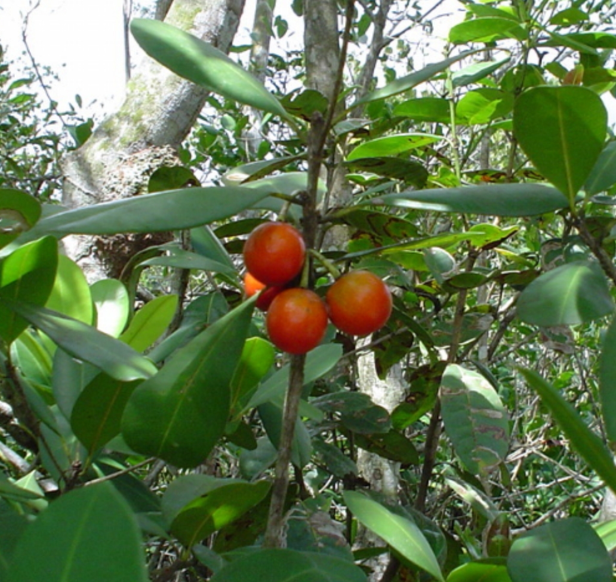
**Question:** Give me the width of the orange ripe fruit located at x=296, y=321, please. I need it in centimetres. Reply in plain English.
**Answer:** From the image, the width of the orange ripe fruit located at x=296, y=321 is estimated at 2.4 centimetres.

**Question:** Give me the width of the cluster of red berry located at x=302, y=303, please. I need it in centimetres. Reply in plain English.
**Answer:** From the image, the width of the cluster of red berry located at x=302, y=303 is estimated at 5.5 centimetres.

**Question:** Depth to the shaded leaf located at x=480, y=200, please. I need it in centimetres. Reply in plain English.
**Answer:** The z-distance from the camera to the shaded leaf located at x=480, y=200 is 38.3 centimetres.

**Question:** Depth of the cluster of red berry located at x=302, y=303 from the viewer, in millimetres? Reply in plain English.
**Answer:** From the lens, the cluster of red berry located at x=302, y=303 is about 370 millimetres away.

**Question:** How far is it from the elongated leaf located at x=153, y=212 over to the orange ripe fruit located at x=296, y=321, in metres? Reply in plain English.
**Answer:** The Euclidean distance from the elongated leaf located at x=153, y=212 to the orange ripe fruit located at x=296, y=321 measures 0.065 metres.

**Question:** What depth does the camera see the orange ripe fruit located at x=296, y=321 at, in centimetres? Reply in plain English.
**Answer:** The depth of the orange ripe fruit located at x=296, y=321 is 36.5 centimetres.

